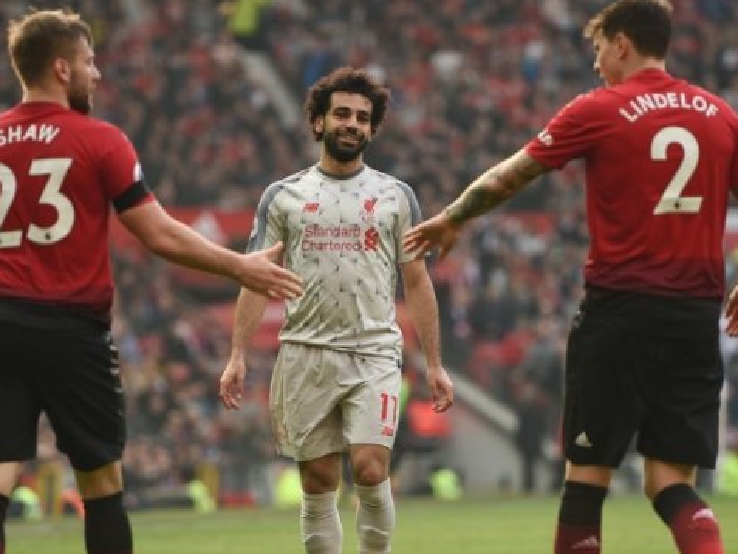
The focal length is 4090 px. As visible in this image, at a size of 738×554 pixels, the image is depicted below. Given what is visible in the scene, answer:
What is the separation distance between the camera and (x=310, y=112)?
67.4 ft

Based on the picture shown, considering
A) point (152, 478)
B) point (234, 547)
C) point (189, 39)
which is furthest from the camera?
point (189, 39)

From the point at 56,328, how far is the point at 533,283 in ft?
139

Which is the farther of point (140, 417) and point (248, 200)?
point (248, 200)

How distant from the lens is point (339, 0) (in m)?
71.1

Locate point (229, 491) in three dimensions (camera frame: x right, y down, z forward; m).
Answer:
(-1.65, 2.54, 48.59)

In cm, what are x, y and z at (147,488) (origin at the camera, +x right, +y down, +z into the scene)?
(-249, 238, 4605)

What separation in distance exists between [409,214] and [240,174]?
40.7m

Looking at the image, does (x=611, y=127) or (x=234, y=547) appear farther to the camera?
(x=234, y=547)

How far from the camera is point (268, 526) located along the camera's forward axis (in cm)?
3584

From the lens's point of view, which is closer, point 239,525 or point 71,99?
point 71,99

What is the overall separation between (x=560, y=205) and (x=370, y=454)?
4170 cm

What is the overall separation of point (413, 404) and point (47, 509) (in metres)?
10.8

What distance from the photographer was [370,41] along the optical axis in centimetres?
6894

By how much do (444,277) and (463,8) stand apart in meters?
14.2

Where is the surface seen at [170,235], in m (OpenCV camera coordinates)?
(-0.77, -0.16, 15.92)

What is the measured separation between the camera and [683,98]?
16.4 m

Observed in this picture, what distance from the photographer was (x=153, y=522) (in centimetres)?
3855

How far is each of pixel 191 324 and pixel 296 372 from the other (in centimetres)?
3416

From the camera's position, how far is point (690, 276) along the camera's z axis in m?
16.4

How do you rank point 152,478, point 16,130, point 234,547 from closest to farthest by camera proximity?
1. point 16,130
2. point 234,547
3. point 152,478

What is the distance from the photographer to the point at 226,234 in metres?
56.2

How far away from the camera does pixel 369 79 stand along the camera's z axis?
20.4 metres
